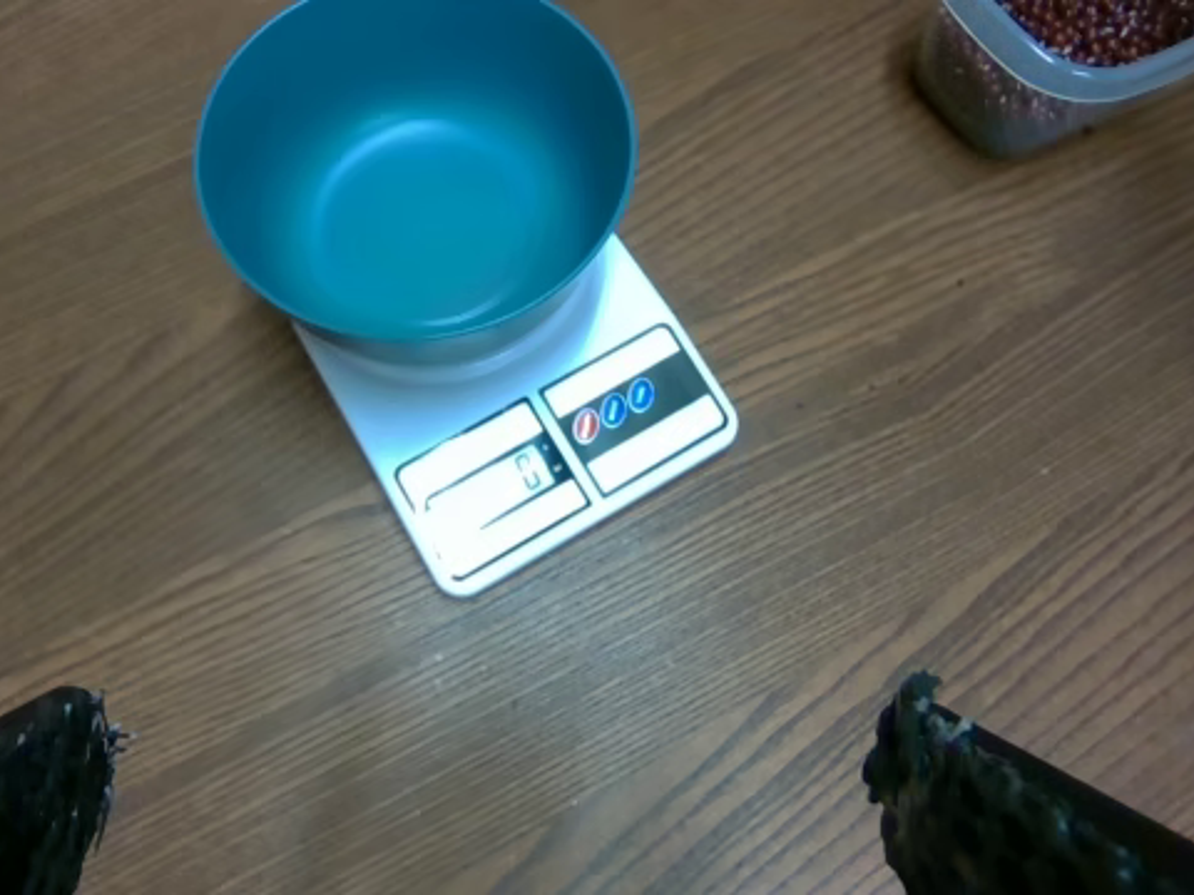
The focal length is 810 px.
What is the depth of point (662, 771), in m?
0.33
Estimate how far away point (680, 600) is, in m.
0.35
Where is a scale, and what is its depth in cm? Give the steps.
Pixel: (518, 438)
Opposite edges: (374, 469), (663, 304)
Span in the image = √((663 - 374)² + (469 - 304)²) = 333 px
Physical span ≈ 15.0 cm
Depth = focal length · physical span / span in the image = 810 · 15.0 / 333 = 36.5 cm
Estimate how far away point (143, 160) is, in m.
0.42
